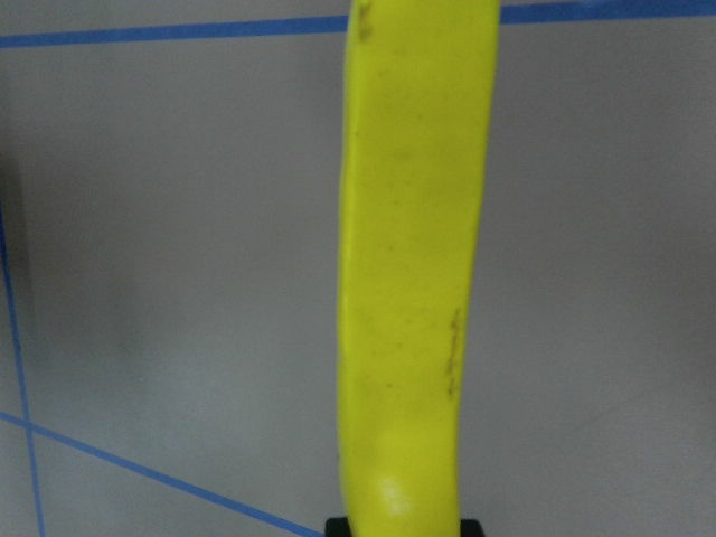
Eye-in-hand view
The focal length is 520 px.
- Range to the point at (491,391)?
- Close to 34.3 centimetres.
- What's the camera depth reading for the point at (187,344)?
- Around 47.6 centimetres.
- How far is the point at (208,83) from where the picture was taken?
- Depth: 40.2 centimetres.
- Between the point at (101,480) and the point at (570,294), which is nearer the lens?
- The point at (570,294) is nearer.
